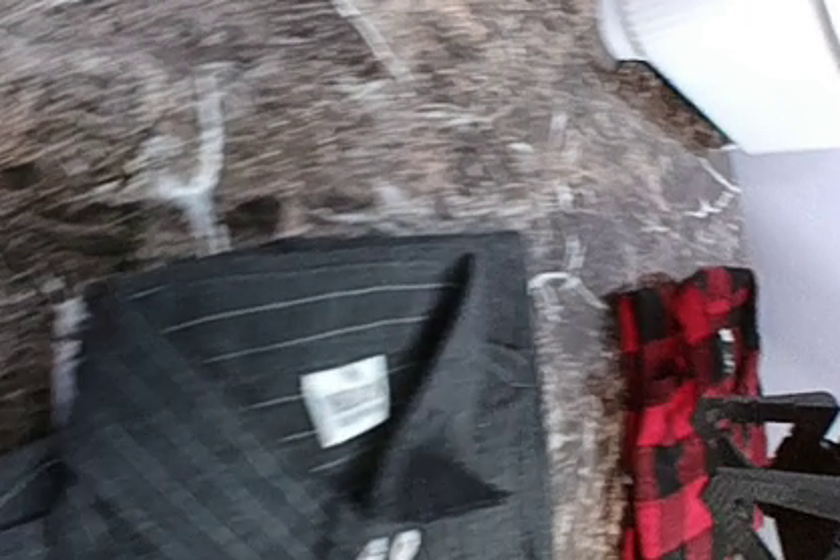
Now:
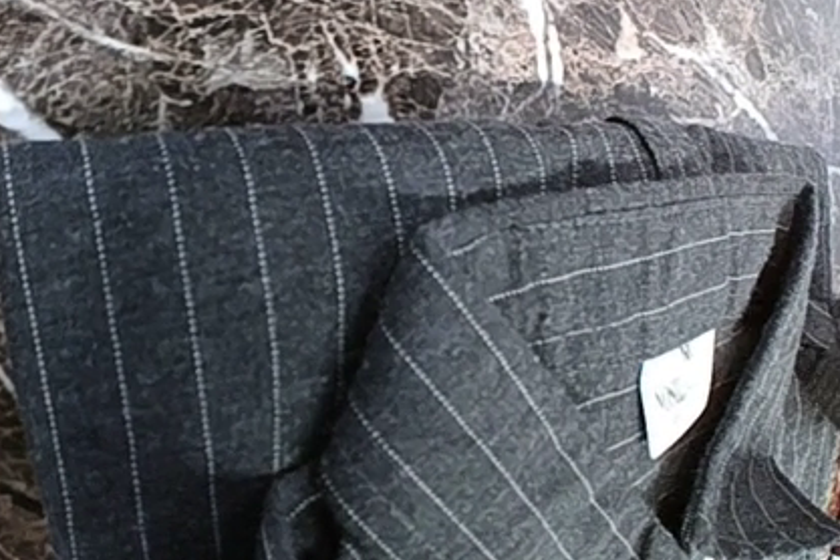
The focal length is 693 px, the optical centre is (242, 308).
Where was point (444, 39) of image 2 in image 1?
[126, 252]
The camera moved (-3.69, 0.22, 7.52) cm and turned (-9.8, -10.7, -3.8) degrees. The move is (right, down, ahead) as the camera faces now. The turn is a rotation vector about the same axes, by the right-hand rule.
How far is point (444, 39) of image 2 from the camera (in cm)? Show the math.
In image 1: (126, 252)
Lens distortion: too large to triangulate
Depth ~ 13.5 cm
